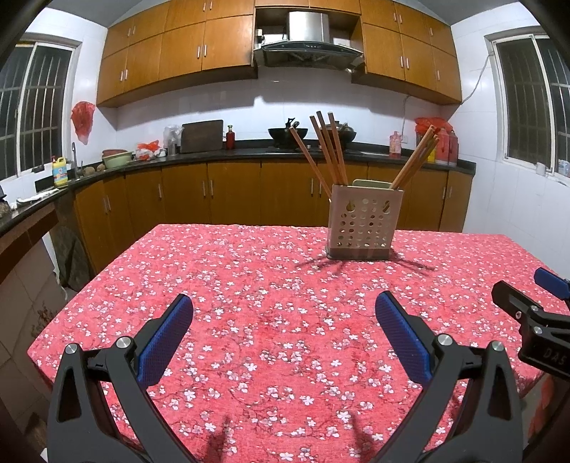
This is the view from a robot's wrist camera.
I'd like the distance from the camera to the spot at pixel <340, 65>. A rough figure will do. 5 ft.
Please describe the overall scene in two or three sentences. The photograph shows a kitchen with brown wooden cabinets, a dark countertop running along the walls and a range hood above the cooking area. In the foreground is a surface with a red and white floral pattern, on which a perforated container holds several long wooden sticks or utensils. Black gripper parts with blue pads are visible at the lower and right edges of the view.
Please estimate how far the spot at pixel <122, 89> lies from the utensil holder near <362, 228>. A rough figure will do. 7 ft.
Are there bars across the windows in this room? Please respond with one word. Yes
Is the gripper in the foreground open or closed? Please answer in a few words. The gripper is open.
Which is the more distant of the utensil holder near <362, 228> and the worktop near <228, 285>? The utensil holder.
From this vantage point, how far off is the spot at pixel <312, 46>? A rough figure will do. 4 ft.
